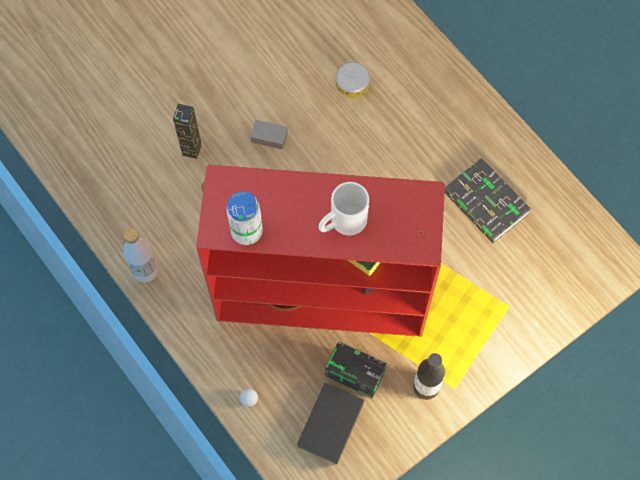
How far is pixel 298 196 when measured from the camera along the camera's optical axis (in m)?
2.383

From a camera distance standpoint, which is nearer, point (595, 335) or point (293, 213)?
point (293, 213)

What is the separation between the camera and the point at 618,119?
155.84 inches

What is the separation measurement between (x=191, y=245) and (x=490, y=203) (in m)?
0.715

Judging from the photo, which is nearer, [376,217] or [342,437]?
[376,217]

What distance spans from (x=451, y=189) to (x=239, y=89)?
0.587 m

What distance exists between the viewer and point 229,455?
3569mm

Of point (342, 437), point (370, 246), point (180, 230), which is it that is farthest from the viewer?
point (180, 230)

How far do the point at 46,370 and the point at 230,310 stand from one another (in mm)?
1087

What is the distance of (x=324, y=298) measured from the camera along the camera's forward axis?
264.2 centimetres

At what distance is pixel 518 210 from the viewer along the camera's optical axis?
112.72 inches

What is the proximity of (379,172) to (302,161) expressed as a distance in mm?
189

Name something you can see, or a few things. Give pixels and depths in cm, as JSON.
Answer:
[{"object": "box", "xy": [355, 369], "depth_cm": 267.4}, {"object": "mug", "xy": [347, 209], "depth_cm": 236.9}]

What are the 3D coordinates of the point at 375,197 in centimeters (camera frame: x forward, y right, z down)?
(238.2, 10.9, -8.4)

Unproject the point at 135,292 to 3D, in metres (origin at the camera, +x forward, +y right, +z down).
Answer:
(2.825, -0.430, 0.122)

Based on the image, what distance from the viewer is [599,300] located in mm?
2814

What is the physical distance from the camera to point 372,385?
8.730 ft

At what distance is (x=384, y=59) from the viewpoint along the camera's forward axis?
304.3cm
